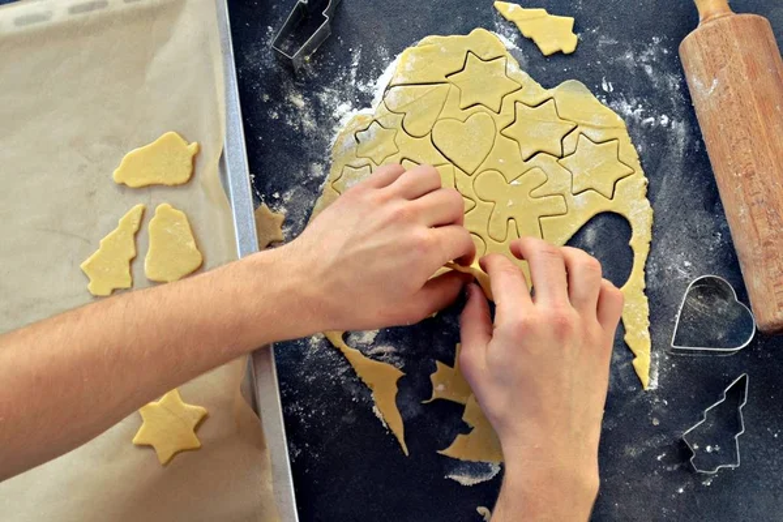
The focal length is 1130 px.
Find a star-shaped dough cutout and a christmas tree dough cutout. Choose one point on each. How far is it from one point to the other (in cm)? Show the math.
Star-shaped dough cutout: pixel (170, 426), depth ≈ 87.9 cm
Christmas tree dough cutout: pixel (114, 256), depth ≈ 92.0 cm
Offset in the image plane ≈ 14.3 cm
Depth offset = 92.0 − 87.9 = 4.1 cm
Total distance = √(offset in the image plane² + depth offset²) = √(14.3² + 4.1²) = 14.9 cm
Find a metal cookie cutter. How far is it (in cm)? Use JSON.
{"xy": [706, 416], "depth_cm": 92.1}
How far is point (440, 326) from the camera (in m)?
0.934
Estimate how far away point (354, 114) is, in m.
0.978
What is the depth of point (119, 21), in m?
0.957
